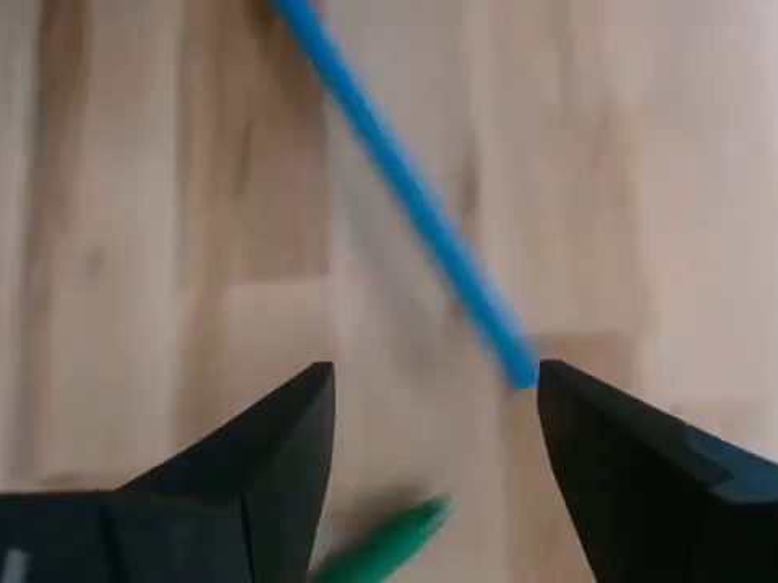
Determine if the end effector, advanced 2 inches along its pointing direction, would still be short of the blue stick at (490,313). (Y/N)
N.
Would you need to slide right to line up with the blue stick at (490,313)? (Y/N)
Y.
